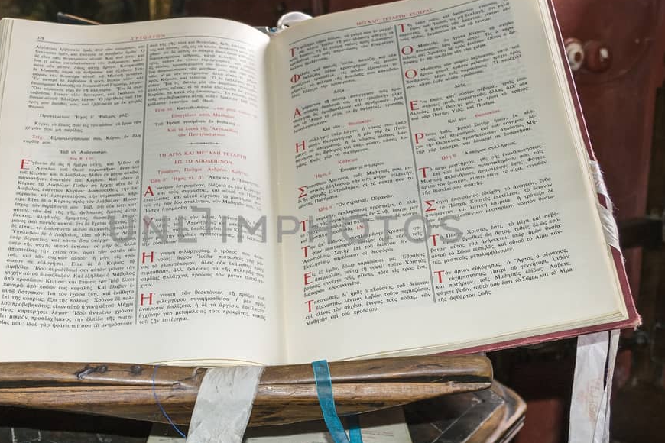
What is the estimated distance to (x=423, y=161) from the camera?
32.1 inches

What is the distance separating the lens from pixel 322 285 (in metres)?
0.77

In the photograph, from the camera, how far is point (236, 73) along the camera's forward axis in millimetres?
892

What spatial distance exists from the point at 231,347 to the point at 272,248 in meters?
0.11

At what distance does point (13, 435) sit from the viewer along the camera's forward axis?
931 millimetres

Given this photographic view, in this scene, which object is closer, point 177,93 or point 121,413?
point 121,413

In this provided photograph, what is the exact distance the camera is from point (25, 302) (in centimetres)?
74

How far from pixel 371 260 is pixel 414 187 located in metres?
0.08

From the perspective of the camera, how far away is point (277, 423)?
772mm

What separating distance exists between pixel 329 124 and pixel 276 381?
0.27 metres

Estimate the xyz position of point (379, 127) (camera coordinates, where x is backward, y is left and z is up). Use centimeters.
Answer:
(-84, -4, 9)

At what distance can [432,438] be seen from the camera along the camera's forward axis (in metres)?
0.94

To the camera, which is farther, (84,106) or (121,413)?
(84,106)

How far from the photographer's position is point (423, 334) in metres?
0.73

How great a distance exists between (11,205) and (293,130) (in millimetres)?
265

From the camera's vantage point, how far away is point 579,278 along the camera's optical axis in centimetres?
73

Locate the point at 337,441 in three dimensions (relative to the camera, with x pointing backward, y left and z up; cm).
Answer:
(-76, 0, -18)

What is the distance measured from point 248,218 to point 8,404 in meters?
0.25

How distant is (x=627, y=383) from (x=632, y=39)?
0.77m

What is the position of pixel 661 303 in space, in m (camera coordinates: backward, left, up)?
(-2.09, -0.73, -0.18)
